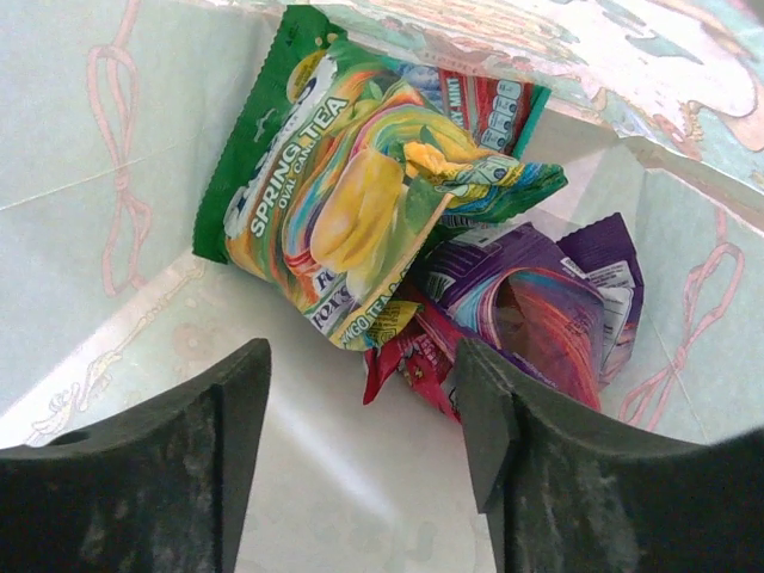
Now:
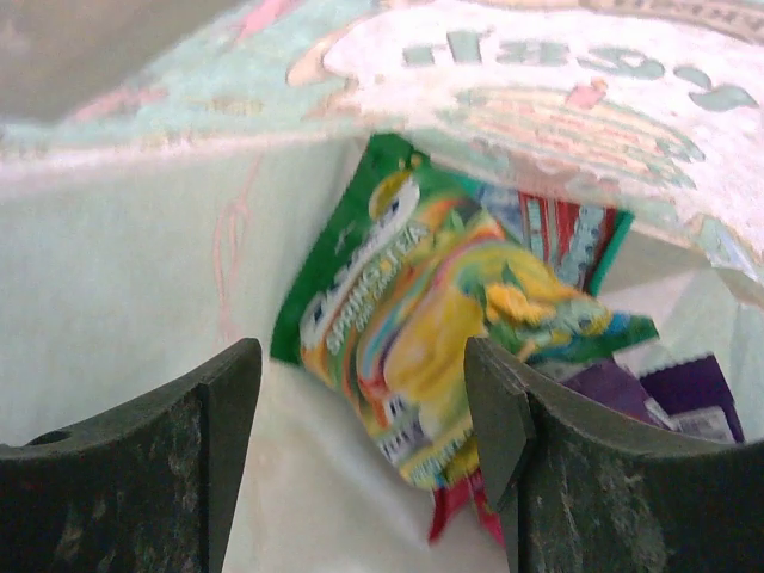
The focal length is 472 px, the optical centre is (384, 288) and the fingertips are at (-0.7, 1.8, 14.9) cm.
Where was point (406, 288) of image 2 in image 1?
[327, 159]
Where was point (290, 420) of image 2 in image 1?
[218, 306]
